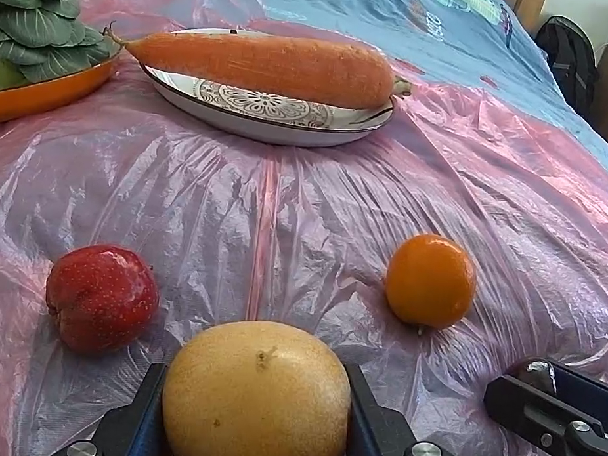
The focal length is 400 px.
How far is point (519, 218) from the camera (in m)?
0.21
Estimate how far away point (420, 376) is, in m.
0.13
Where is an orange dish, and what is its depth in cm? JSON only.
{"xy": [13, 94], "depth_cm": 19.5}
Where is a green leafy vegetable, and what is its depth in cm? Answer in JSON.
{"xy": [13, 22], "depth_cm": 19.4}
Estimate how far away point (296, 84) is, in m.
0.24
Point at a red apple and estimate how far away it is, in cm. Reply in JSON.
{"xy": [102, 298], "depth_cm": 10.9}
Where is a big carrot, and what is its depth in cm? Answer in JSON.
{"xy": [262, 58], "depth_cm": 23.4}
